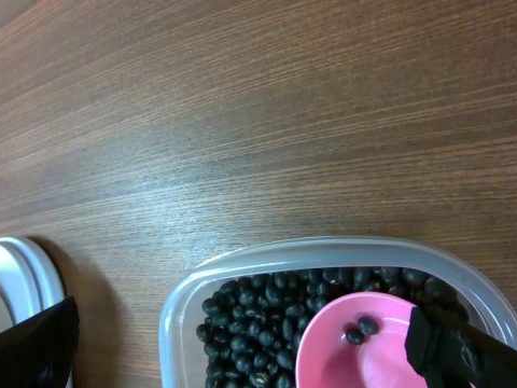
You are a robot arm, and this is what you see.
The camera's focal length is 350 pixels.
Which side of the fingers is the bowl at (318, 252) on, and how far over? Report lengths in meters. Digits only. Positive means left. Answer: -0.030
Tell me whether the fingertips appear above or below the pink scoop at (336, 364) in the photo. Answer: above
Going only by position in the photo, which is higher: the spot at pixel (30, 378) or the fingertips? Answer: the fingertips
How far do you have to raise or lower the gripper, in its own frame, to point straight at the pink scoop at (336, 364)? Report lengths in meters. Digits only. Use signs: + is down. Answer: 0.081
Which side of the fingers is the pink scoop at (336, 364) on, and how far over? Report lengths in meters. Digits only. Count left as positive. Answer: -0.044
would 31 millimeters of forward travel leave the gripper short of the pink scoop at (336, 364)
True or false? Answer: true
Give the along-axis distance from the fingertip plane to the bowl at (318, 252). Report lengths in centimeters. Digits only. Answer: 5.4
